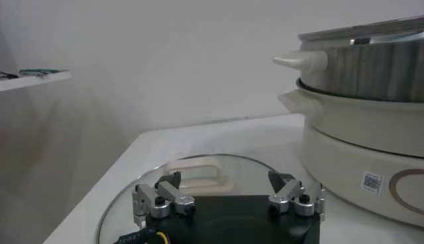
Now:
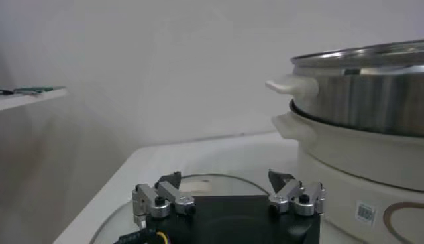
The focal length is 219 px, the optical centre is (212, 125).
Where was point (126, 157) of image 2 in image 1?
[131, 141]
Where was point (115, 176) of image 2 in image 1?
[121, 158]
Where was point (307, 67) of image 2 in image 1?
[316, 41]
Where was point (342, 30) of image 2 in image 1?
[348, 12]
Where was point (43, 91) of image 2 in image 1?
[49, 73]
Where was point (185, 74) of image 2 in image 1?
[189, 58]
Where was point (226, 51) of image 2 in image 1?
[230, 34]
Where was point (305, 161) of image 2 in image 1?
[311, 136]
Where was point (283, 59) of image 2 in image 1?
[287, 42]
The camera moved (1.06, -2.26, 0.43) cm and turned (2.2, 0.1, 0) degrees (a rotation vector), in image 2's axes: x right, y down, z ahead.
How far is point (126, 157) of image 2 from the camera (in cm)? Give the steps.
In image 1: (131, 141)
Lens distortion: small
With the camera's turn undone = (131, 141) rotated by (-2.2, -0.1, 0) degrees = (130, 149)
Parallax in y = 149 - 157 = -8 px, too small to triangulate
Depth ≈ 72.9 cm
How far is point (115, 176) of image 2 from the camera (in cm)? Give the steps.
In image 1: (121, 158)
Lens distortion: small
With the camera's turn undone = (121, 158) rotated by (-2.2, -0.1, 0) degrees = (120, 167)
Parallax in y = 167 - 176 = -9 px, too small to triangulate
Depth ≈ 54.0 cm
